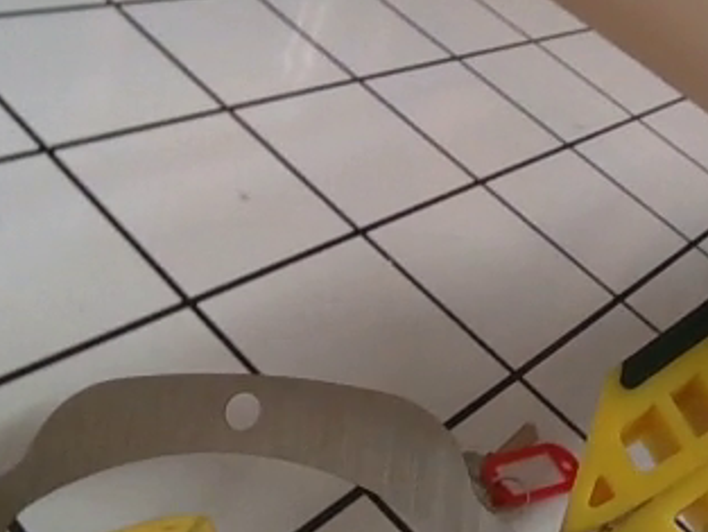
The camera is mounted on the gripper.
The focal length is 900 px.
Q1. The spot at (225, 44) is how far from the camera?
A1. 508 mm.

Q2. Guess how far the spot at (261, 472) is from the lens.
A2. 310 mm.

Q3. Distance of the spot at (19, 338) from the lens?
A3. 319 mm.

Q4. So how far away from us is the spot at (229, 302) in this picture?
A4. 363 mm.

